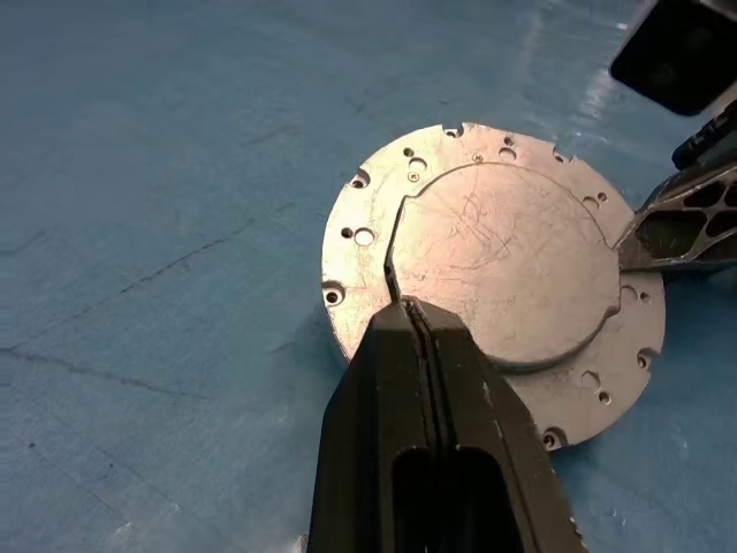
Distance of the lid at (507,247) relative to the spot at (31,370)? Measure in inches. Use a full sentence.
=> The spot at (31,370) and the lid at (507,247) are 5.5 inches apart.
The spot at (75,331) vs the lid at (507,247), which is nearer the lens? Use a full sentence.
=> Comparing how far the spot at (75,331) and the lid at (507,247) are from the camera, the nearer is the lid at (507,247).
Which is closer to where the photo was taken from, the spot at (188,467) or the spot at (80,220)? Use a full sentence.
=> Between the spot at (188,467) and the spot at (80,220), the lens is nearest to the spot at (188,467).
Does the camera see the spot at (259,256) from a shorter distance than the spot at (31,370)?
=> No.
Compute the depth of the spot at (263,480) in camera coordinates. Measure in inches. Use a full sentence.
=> Measured from the camera, the spot at (263,480) is 4.6 inches away.
